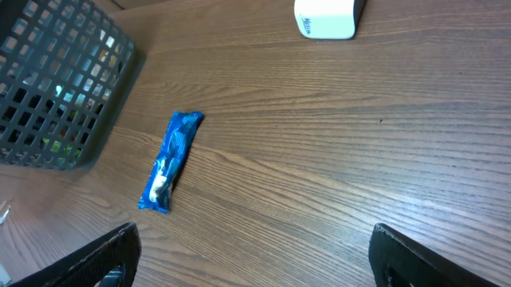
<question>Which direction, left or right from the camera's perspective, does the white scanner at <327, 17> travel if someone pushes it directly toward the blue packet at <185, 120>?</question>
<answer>Left</answer>
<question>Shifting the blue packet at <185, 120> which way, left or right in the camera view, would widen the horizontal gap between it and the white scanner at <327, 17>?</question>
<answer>Left</answer>
